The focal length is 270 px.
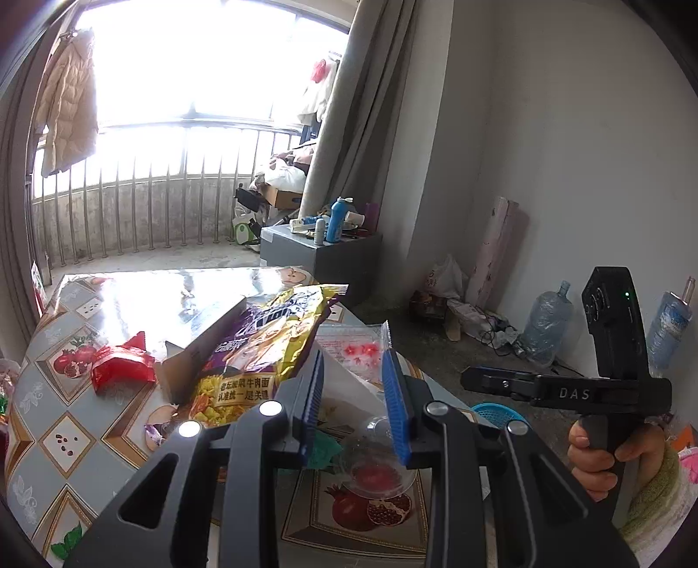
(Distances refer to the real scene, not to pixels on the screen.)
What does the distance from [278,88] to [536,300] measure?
2.61 m

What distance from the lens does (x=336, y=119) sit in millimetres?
1205

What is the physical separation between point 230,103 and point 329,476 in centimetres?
250.5

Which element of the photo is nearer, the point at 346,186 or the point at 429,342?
the point at 429,342

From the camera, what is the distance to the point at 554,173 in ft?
3.81

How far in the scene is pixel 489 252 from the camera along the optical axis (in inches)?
56.95

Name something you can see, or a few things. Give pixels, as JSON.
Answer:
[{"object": "red wrapper", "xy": [119, 372]}]

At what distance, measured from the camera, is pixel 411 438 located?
0.225 ft

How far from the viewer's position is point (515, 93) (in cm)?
114.9

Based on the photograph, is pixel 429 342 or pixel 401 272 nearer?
pixel 429 342

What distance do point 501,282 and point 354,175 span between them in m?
1.17

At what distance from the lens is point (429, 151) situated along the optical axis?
120.9 centimetres

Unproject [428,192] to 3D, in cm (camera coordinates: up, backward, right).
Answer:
(55.2, -132.8, 42.3)

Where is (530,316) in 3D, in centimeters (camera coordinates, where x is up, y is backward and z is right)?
(-12.1, -131.8, 105.8)

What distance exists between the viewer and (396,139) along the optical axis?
1348 mm

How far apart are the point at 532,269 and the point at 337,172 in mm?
1329

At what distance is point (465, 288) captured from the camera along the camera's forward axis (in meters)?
1.63

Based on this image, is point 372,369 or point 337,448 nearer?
point 337,448
